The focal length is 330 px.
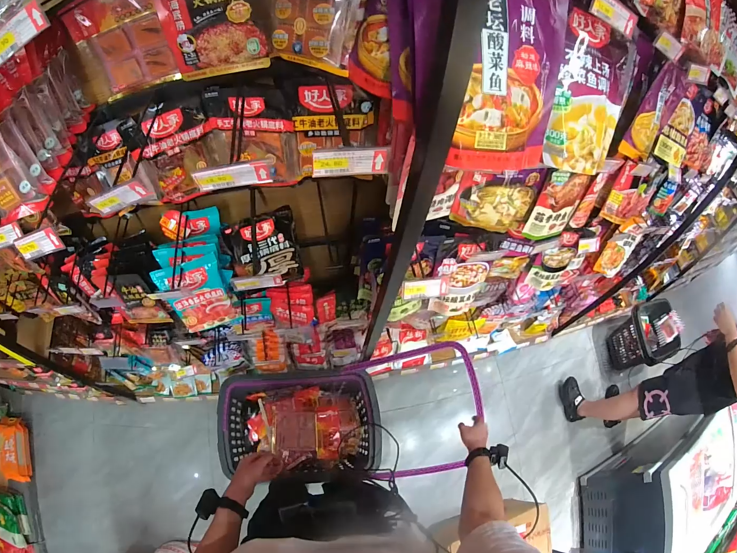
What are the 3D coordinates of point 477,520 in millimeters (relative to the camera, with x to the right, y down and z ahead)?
(194, 395, 405)

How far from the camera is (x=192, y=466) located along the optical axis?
4.136ft

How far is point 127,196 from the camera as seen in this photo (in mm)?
340

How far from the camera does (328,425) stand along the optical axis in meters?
1.116

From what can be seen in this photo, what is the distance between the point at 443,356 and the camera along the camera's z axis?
1.591 m

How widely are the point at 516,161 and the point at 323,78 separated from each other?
1.221 feet

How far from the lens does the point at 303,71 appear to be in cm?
53.2

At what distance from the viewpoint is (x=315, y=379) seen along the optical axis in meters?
1.155

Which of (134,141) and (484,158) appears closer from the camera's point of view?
(484,158)

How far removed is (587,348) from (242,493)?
1.983 meters

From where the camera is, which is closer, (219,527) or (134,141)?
(219,527)

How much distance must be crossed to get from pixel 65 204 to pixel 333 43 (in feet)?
2.462

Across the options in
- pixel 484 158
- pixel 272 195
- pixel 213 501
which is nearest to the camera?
pixel 484 158

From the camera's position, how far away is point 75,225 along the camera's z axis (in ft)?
2.088

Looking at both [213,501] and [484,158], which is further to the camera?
[213,501]

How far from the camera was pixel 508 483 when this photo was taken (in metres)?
1.252

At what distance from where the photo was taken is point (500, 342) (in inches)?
63.08

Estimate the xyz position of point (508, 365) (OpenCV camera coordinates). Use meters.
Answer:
(0.813, 0.504, 1.704)

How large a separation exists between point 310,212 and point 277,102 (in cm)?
43.2

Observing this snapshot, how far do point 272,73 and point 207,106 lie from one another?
14.1 cm

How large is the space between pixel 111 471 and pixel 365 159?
200.8 cm

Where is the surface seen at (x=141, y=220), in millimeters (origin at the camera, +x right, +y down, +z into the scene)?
(-629, -158, 745)

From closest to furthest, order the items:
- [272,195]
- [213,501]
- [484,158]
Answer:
[484,158] → [213,501] → [272,195]
